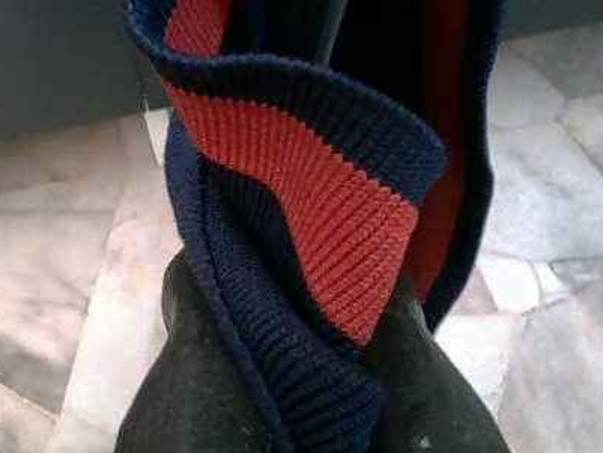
Prompt: How far is the surface at (229, 250) from where the picture was taken? Measure in millimetres. Answer in JSON.
Response: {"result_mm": 66}

Prompt: What distance is the surface at (263, 267) from the camera at? Measure in millimetres. Answer in JSON.
Response: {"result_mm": 66}

Prompt: Can you tell how far the navy garment near (309, 167) is from the camera? Measure in millimetres. Answer in JSON.
Response: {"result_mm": 59}

Prompt: Estimate the camera's range to the surface at (590, 193). Measure in millimetres. Answer in JSON.
Response: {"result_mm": 1040}

Prompt: Depth of the surface at (203, 202) from the viewer? Measure in millimetres. Answer in JSON.
Response: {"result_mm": 69}

Prompt: I wonder if the surface at (340, 434) is further away from the camera than the surface at (125, 231). Answer in JSON.
Response: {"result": false}

Prompt: Estimate how far from the lens the surface at (11, 286) is. Measure in millimetres. Answer in JSON.
Response: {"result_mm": 923}

